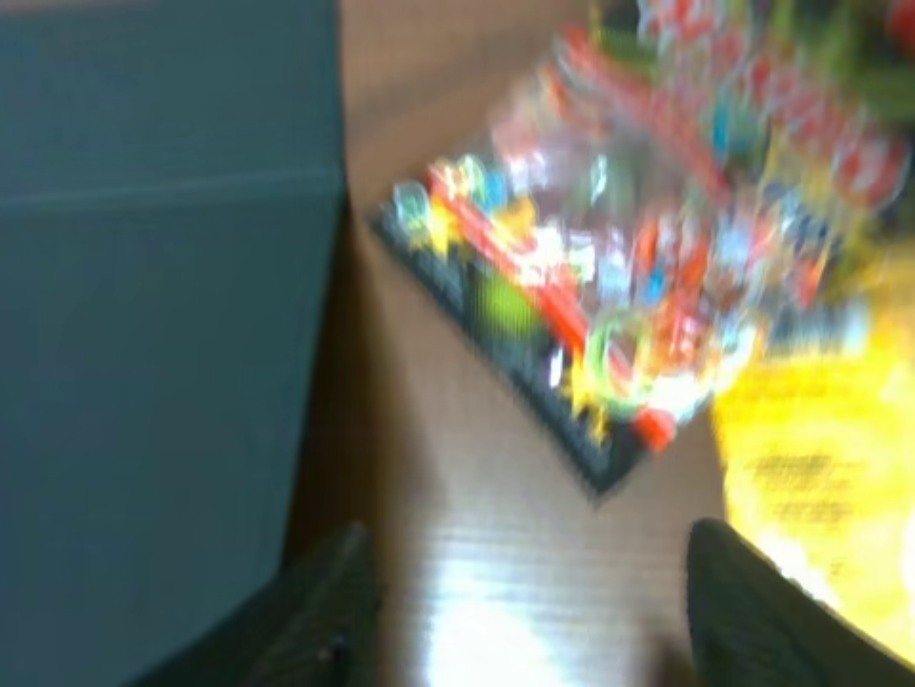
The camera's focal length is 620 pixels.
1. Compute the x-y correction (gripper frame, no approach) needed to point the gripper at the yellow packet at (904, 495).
You'd move 103mm right and 36mm down.
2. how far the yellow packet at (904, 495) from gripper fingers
126mm away.
